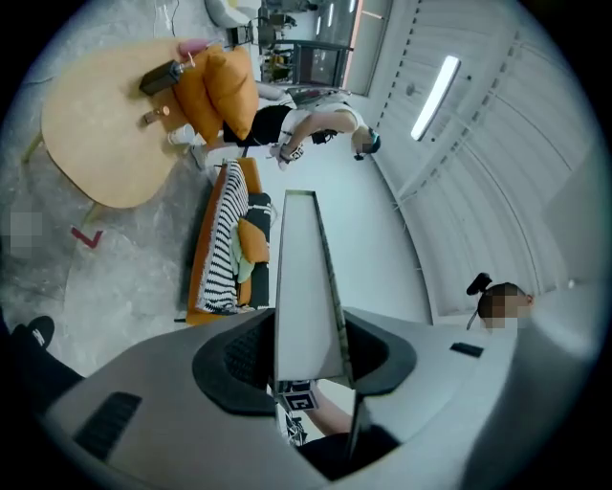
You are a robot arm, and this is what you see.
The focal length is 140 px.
Operator: Estimate how far from the lens the spot at pixel (x=401, y=312) is. (in m)
Robot: 1.38
Operator: What is the distance between the camera and the book at (x=301, y=277) (m)?
Robot: 0.11
Operator: Which one is less deep in the scene, the spot at pixel (x=256, y=298) or the spot at pixel (x=319, y=281)?
Robot: spot at pixel (x=319, y=281)
Operator: Which is the far one, the spot at pixel (x=234, y=213) or the spot at pixel (x=338, y=172)?
Robot: spot at pixel (x=338, y=172)
Operator: Looking at this photo, what's the depth of the spot at pixel (x=387, y=166) (m)?
Robot: 2.36
